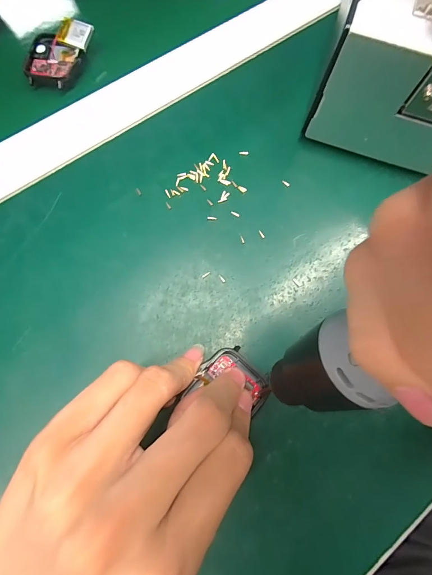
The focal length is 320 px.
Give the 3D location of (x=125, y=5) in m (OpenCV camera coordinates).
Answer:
(-0.151, -0.473, 0.532)

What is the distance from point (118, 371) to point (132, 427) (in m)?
0.026

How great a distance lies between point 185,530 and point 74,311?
0.438ft

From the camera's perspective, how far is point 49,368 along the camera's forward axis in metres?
0.179

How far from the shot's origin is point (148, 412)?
0.409 feet

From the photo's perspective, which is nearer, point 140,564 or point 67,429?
point 140,564

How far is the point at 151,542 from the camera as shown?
97mm

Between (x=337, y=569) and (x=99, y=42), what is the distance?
73.8 cm

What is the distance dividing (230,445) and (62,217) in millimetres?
173

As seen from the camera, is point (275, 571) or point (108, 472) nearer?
point (108, 472)

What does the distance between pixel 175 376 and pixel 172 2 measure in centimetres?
66.8

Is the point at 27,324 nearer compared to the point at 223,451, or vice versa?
the point at 223,451

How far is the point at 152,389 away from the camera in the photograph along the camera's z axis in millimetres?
128

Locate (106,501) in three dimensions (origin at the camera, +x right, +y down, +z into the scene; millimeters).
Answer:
(-34, 67, 100)

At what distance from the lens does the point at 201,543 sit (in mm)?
105

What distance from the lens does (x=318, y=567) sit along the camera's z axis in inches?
6.41

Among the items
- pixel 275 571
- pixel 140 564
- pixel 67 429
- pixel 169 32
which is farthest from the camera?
pixel 169 32

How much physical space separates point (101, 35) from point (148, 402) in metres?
0.661

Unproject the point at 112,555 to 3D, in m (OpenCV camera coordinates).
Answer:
(-0.030, 0.077, 0.091)

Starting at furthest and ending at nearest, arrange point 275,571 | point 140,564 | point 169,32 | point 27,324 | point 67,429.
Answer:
1. point 169,32
2. point 27,324
3. point 275,571
4. point 67,429
5. point 140,564

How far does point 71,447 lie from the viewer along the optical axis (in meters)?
0.115

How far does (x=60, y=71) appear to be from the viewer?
23.6 centimetres

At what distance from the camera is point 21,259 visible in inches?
7.75
